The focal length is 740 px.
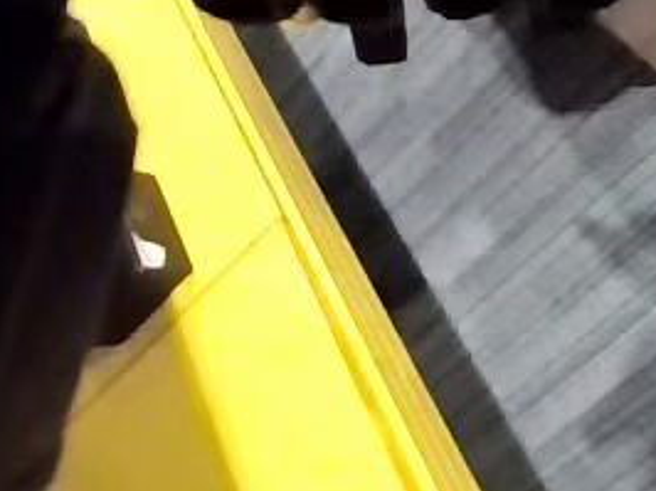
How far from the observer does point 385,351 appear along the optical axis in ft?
1.718

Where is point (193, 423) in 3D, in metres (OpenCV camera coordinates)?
(-0.103, 0.136, 0.599)

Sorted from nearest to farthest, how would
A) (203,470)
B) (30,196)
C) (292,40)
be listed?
(30,196) < (203,470) < (292,40)

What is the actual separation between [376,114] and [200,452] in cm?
37.8

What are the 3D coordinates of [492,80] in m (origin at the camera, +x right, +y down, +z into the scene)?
(0.158, -0.157, 0.700)

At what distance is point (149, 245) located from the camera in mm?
621

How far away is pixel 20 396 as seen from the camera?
0.184 feet

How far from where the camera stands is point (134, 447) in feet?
2.096

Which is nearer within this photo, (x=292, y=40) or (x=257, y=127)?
(x=257, y=127)

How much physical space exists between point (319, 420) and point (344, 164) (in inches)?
13.60

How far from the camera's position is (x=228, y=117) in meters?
0.596

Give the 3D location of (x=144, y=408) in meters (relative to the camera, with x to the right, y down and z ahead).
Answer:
(-0.150, 0.132, 0.635)

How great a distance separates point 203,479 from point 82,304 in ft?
1.831

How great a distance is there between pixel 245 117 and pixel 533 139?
268 millimetres

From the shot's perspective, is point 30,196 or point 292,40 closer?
point 30,196

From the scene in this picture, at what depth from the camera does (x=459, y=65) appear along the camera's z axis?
0.721 metres

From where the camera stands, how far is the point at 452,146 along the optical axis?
0.723 meters

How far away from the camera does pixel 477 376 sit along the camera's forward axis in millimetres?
703

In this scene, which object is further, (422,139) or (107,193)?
(422,139)

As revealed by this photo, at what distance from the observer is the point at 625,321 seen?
0.624 m

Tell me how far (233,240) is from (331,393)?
143 millimetres

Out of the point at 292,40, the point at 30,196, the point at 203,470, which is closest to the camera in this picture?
the point at 30,196

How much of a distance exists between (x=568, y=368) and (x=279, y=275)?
0.273 meters
